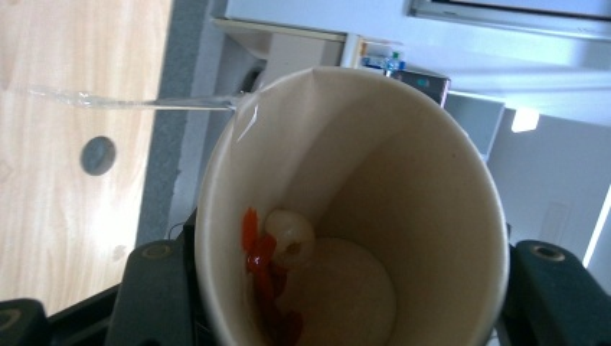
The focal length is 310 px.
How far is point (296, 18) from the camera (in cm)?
141.8
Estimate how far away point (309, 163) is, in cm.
12.8
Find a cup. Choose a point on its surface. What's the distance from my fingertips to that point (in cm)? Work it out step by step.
Where the fingertips would meet: pixel (329, 191), depth: about 11.2 cm
Cup: pixel (342, 150), depth: about 12.3 cm
Ahead = object depth - fingertip depth = 12.3 - 11.2 = 1.1 cm
Right of the fingertips: about 0.6 cm
Down from the fingertips: about -1.5 cm
Straight-line distance = sqrt(ahead^2 + right^2 + down^2) = sqrt(1.1^2 + 0.6^2 + (-1.5)^2) = 2.0 cm
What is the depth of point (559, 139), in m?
2.030
